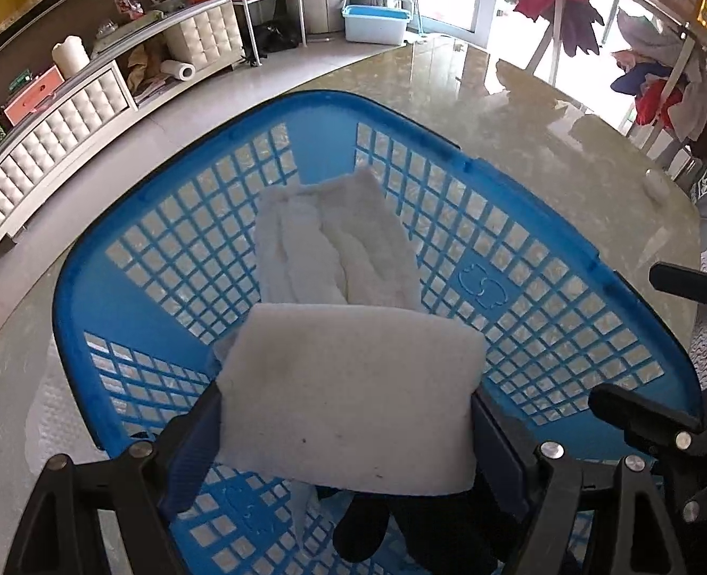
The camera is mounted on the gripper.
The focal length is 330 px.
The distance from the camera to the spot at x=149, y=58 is 100.3 centimetres.
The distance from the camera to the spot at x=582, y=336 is 12.3 centimetres.
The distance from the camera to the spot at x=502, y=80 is 41.0 centimetres.
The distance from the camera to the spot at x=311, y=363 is 10.2 centimetres.
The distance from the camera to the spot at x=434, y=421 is 9.4 centimetres.
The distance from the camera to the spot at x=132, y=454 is 6.1 centimetres.
